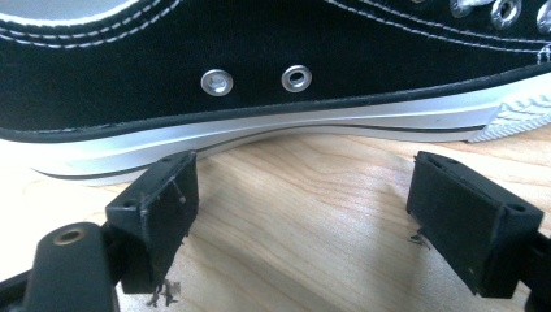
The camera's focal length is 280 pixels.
Depth of the spot at [519, 142] from the viewer?
A: 7.1 centimeters
B: 28.6 centimeters
C: 14.2 centimeters
Answer: C
What's the depth of the spot at [442, 173] in this frame?
A: 16.9 centimeters
B: 5.9 centimeters
C: 8.4 centimeters
D: 11.9 centimeters
Answer: C
Hey, which is nearer the camera, the spot at [343, 22] or the spot at [317, 212]?
A: the spot at [317, 212]
B: the spot at [343, 22]
Answer: B
How far is it from the spot at [343, 22] over to the spot at [317, 212]?
A: 18.0 centimeters
B: 8.4 centimeters
C: 38.4 centimeters
D: 3.9 centimeters
Answer: B
distance from camera to the spot at [235, 34]?
A: 24.2 centimeters
B: 42.6 centimeters
C: 7.8 centimeters
D: 13.8 centimeters
Answer: C
